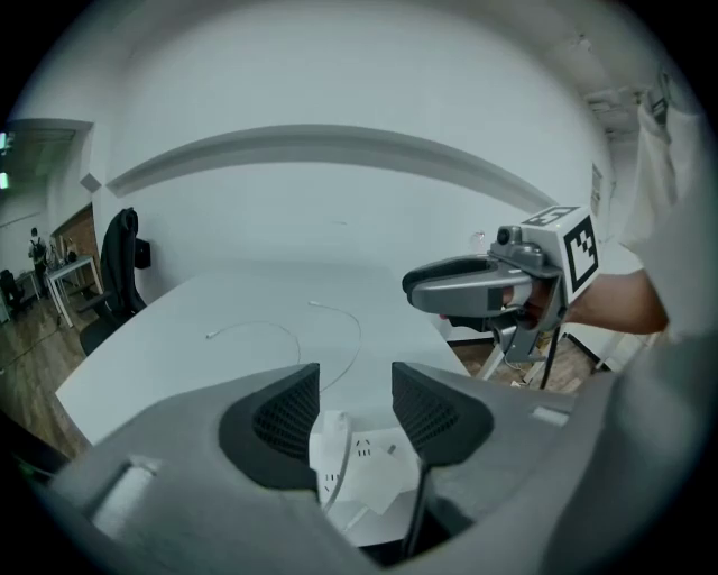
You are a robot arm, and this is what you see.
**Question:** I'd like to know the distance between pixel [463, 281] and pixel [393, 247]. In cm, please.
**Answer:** The 3D distance between pixel [463, 281] and pixel [393, 247] comes to 97.6 cm.

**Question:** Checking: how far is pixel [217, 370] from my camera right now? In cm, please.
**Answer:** Pixel [217, 370] lies at roughly 26.8 cm from the camera.

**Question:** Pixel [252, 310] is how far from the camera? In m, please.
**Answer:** Seen from the camera, pixel [252, 310] lies at a depth of 0.481 m.

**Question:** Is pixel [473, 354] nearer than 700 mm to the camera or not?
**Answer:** no

